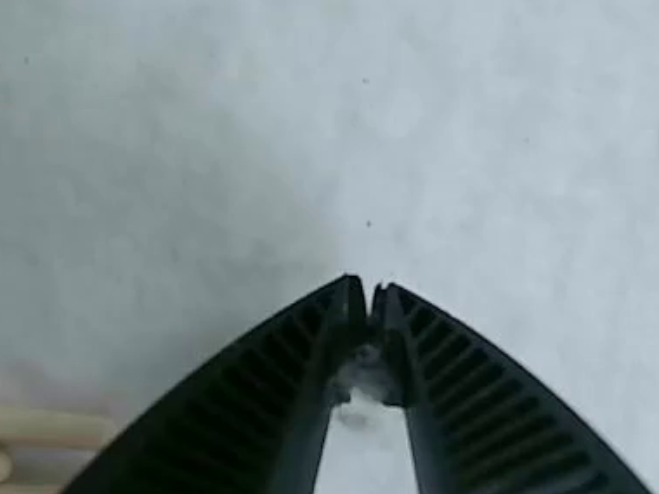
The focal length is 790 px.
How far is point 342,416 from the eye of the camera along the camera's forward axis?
0.18 metres

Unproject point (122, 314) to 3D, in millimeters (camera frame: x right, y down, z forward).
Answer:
(-42, 14, 167)

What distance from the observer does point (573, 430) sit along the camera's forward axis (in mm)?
99

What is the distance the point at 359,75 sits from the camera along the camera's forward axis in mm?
173

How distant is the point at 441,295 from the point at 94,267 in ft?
0.24

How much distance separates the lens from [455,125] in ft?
0.58

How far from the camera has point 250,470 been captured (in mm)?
98

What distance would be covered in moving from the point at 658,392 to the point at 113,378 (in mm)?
123

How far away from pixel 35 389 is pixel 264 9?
9.1 cm

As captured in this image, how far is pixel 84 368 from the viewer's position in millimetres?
166

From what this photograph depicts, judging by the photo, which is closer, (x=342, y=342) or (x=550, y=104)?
(x=342, y=342)

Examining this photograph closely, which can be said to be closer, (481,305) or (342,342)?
(342,342)

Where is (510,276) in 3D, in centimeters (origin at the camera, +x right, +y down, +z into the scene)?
(4.1, 0.7, 17.8)

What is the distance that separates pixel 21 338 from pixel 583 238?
4.86 inches

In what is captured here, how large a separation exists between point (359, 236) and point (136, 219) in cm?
4.7

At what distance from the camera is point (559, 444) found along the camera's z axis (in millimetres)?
97

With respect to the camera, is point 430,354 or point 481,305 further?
point 481,305

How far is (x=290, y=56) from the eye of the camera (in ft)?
0.56

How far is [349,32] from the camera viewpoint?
172 mm

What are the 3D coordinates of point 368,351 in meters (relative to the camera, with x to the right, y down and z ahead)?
(0.006, 0.017, 0.127)

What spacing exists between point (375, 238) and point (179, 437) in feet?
0.27
